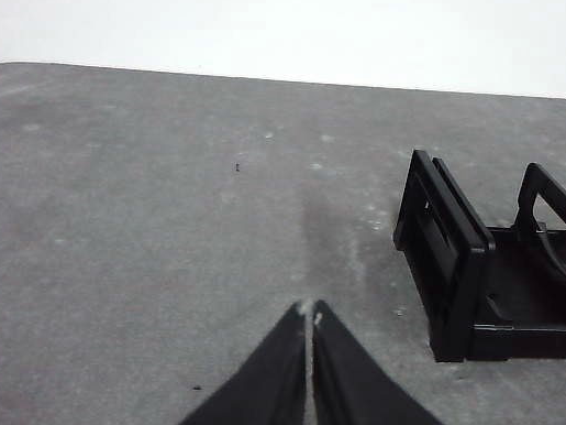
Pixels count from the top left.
### Tell me if the rack at (521, 275) is farther away than the surface at (179, 77).
no

### What's the as-the-crow-flies distance from the surface at (270, 214) to the rack at (521, 275)?
about 7.5in

### Give me the range from the camera to the surface at (270, 214).
about 15.9in

